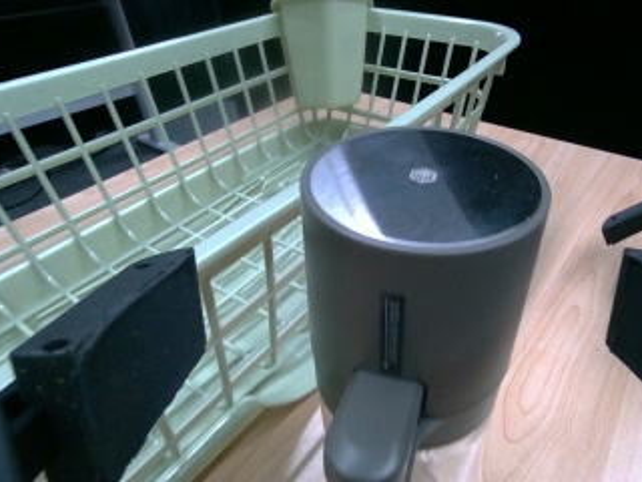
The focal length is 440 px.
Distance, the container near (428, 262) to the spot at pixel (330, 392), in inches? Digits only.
2.4
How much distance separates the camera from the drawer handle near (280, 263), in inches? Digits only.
not in the image
